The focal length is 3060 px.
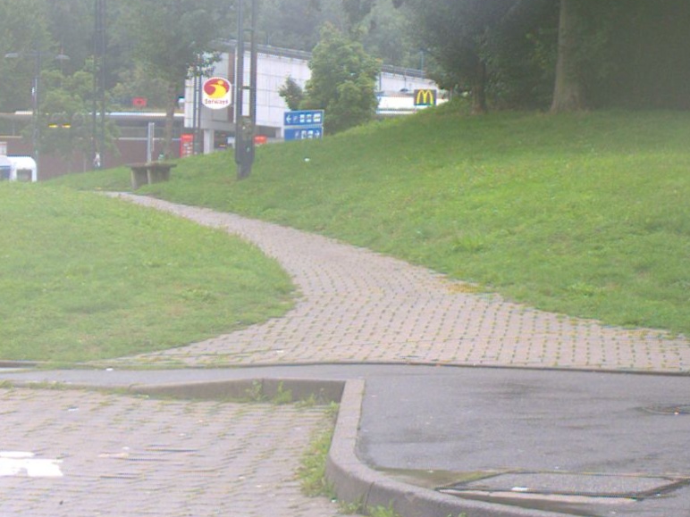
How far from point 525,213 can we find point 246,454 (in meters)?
16.6

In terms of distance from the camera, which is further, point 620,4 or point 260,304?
point 620,4

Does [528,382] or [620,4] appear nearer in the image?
[528,382]

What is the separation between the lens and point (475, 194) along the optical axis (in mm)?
36092

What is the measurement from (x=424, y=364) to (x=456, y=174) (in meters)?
18.5

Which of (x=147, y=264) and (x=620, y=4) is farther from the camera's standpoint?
(x=620, y=4)

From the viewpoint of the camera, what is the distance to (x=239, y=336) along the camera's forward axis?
23544mm

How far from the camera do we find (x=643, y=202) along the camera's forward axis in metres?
31.2

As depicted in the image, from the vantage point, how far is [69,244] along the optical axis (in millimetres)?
27380

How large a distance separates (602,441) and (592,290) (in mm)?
10858

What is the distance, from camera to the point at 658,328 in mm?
23164

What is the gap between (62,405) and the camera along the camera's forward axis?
19.3 metres

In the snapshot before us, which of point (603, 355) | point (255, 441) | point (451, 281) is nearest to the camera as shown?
point (255, 441)

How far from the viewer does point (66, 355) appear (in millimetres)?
22583

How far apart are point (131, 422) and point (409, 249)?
14435mm

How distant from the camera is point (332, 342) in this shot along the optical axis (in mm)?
22744

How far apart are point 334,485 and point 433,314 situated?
401 inches

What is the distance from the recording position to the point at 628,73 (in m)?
49.8

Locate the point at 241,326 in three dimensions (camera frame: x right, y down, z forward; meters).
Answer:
(-0.80, 0.53, 23.83)

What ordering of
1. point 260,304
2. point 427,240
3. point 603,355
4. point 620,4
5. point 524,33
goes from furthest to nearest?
1. point 524,33
2. point 620,4
3. point 427,240
4. point 260,304
5. point 603,355

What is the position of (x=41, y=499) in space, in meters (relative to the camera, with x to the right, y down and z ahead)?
(-1.44, 1.14, 14.49)

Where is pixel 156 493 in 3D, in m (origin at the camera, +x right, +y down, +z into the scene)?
(-0.91, 1.13, 14.82)

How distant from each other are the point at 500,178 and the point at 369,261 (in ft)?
23.6
